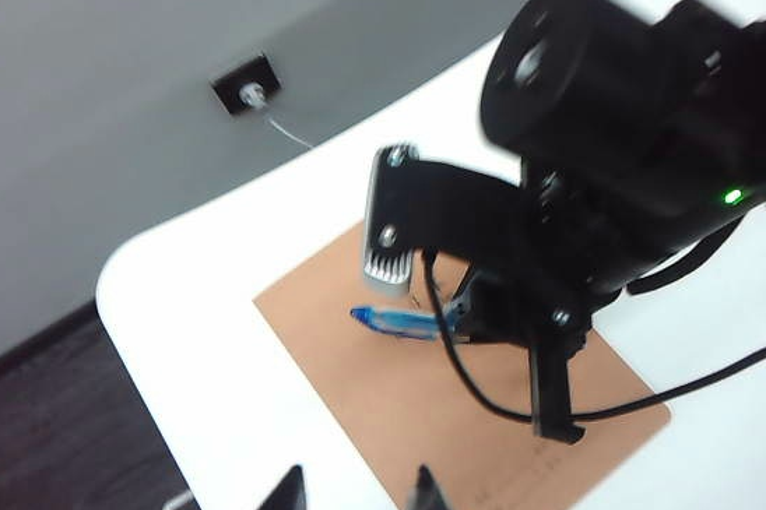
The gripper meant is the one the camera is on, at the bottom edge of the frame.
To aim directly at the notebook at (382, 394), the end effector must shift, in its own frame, down.
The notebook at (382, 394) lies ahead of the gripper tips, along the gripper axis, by 270 millimeters.
